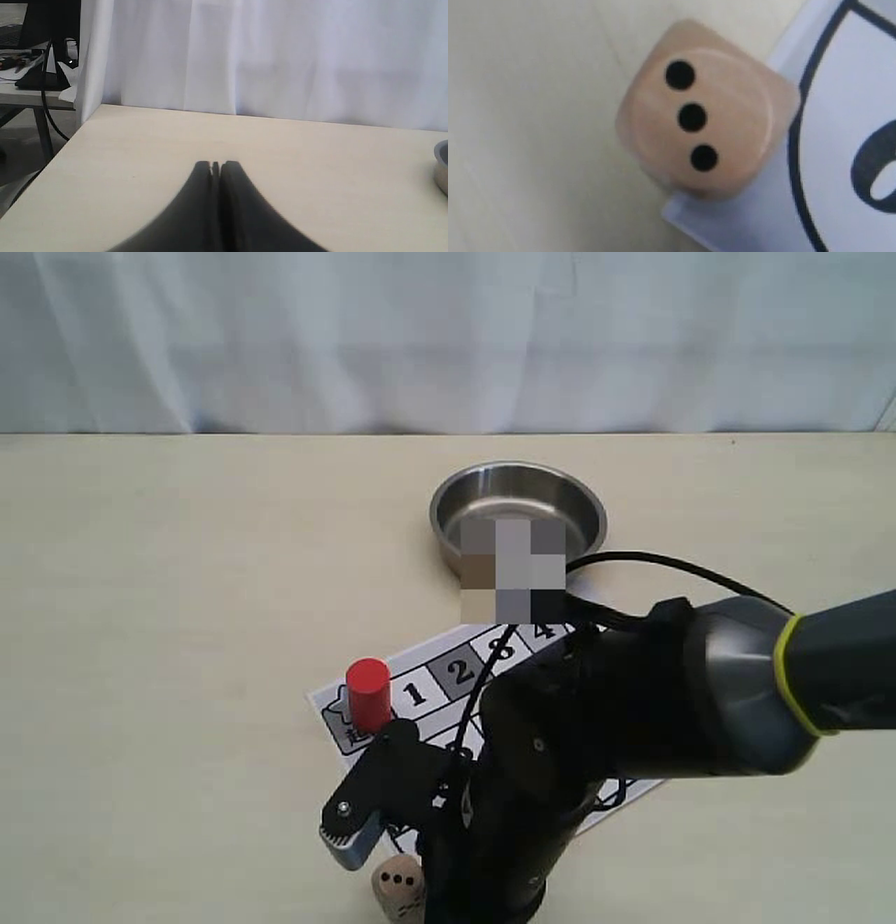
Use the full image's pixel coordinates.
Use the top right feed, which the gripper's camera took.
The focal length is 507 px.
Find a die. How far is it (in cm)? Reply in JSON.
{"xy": [708, 109], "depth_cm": 9.6}
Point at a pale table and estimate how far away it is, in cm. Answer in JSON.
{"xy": [470, 104], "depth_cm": 13.3}
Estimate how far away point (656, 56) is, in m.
0.097
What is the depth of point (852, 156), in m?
0.122
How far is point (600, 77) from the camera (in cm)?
12.7
